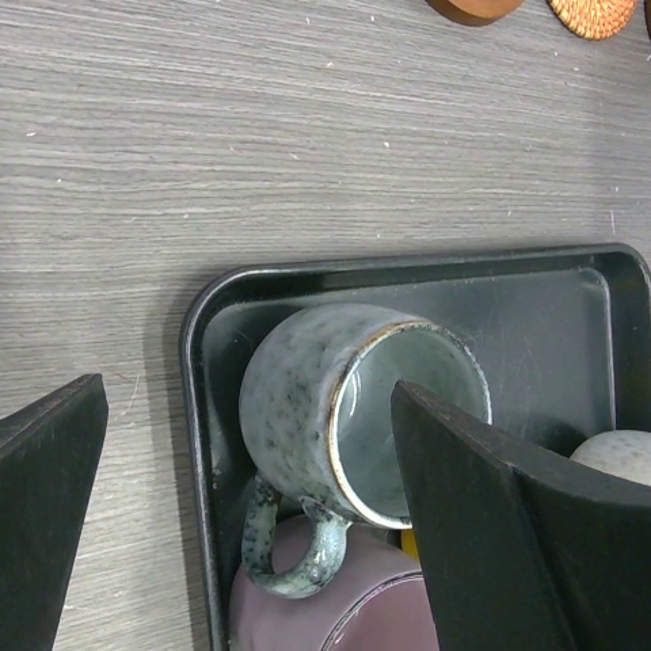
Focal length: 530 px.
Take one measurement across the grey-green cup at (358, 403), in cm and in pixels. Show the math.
Real span ≈ 12.4 cm
Edges: (243, 555), (423, 319)
Span in pixels = √((423 − 243)² + (555 − 319)²) = 297 px
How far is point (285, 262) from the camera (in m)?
0.28
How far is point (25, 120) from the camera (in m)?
0.22
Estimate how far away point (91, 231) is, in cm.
23.5
